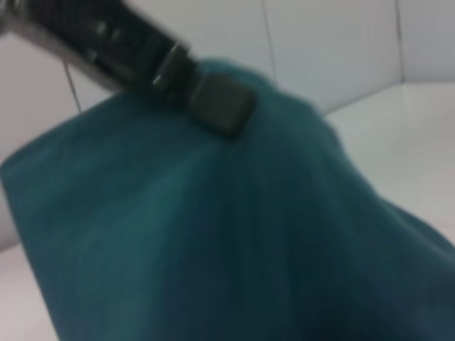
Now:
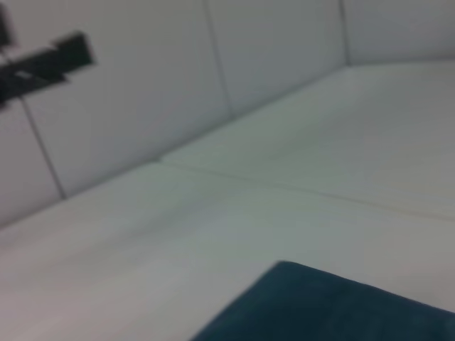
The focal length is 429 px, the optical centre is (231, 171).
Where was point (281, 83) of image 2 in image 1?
[332, 93]
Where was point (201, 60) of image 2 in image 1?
[253, 63]
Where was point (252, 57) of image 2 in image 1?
[304, 63]
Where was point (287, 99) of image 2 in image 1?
[336, 111]
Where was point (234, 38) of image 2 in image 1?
[289, 41]
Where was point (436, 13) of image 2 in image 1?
out of view
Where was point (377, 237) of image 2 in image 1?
out of view
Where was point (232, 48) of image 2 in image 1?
[286, 53]
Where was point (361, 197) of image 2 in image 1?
out of view
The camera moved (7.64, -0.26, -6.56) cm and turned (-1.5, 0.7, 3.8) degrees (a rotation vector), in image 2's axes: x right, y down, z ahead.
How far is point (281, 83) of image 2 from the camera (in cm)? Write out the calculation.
In image 1: (332, 93)
Lens distortion: small
Without the rotation = (332, 93) rotated by (1.5, -0.7, -3.8) degrees = (321, 75)
Shift in x = 321 − 281 = 40 px
Pixels from centre = 321 − 231 = 90 px
Depth = (focal length × move right − pixels from centre × move ahead) ÷ shift = (429 × 7.64 − 90 × (-6.56)) ÷ 40 = (3277.56 − (-590.4)) ÷ 40 = 3867.96 ÷ 40 = 96.7 cm
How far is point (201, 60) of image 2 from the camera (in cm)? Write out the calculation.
In image 1: (253, 63)
Lens distortion: small
Without the rotation = (253, 63) rotated by (1.5, -0.7, -3.8) degrees = (240, 50)
Shift in x = 240 − 201 = 39 px
Pixels from centre = 240 − 231 = 9 px
Depth = (focal length × move right − pixels from centre × move ahead) ÷ shift = (429 × 7.64 − 9 × (-6.56)) ÷ 39 = (3277.56 − (-59.04)) ÷ 39 = 3336.6 ÷ 39 = 85.6 cm
